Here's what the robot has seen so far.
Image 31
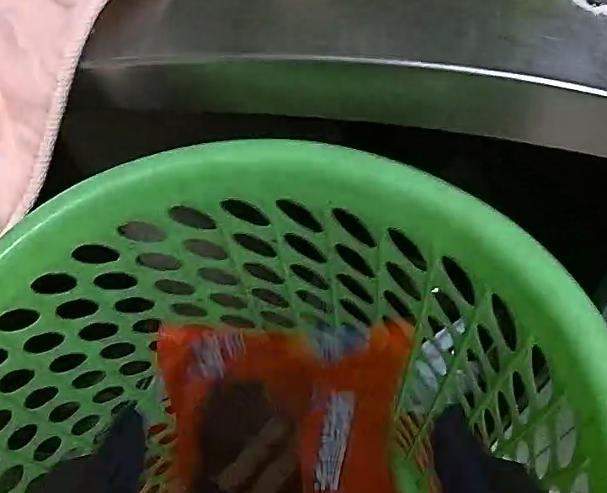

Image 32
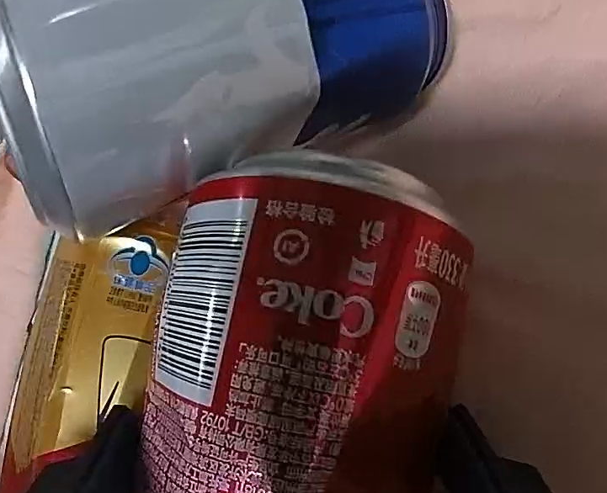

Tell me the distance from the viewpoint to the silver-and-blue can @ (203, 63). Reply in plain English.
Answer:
It's roughly 8.7 cm from the lens.
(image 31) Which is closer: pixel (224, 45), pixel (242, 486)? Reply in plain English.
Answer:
Pixel (242, 486) sits closer.
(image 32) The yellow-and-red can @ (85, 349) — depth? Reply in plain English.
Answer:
Close to 12.0 cm.
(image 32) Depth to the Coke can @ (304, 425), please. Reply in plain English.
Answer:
The depth is 8.0 cm.
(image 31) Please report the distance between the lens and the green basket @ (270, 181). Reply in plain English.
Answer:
20.0 cm from the camera.
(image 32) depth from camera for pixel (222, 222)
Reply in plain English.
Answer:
8.9 cm or so.
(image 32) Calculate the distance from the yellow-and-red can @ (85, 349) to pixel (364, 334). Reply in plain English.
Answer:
That's roughly 7.5 cm.
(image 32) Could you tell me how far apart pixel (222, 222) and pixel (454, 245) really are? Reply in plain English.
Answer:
Around 4.2 cm.
